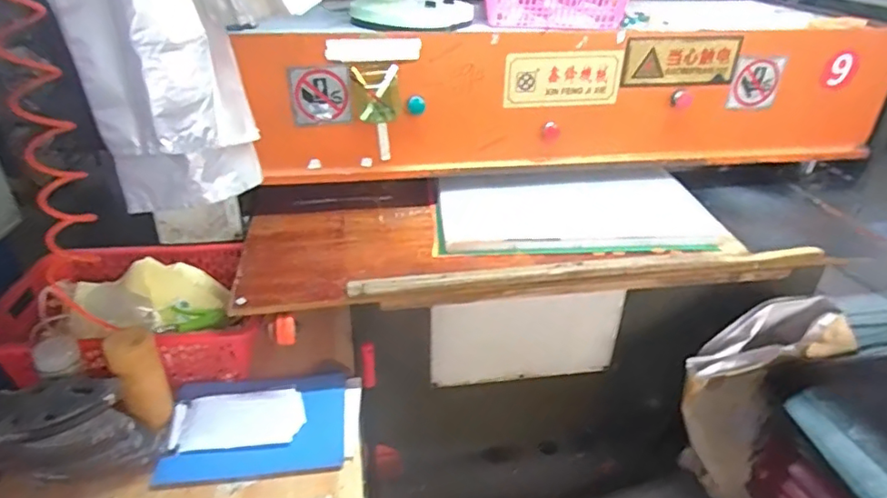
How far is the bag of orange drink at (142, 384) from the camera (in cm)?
101.6
